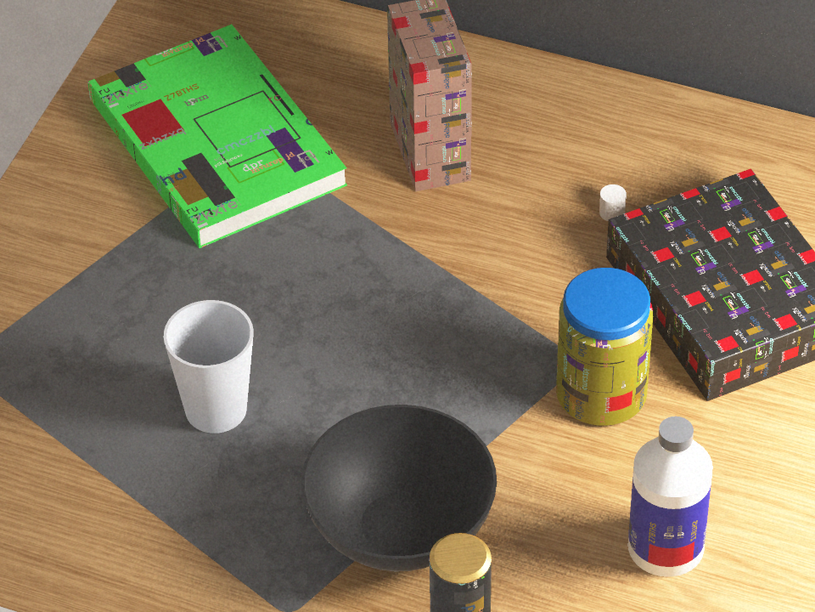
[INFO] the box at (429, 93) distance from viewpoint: 9.3ft
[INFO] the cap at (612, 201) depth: 9.5ft
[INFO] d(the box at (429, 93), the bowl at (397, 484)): 1.3ft
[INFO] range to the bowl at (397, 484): 8.8ft
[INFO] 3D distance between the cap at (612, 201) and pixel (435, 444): 1.2ft
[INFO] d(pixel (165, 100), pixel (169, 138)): 0.2ft
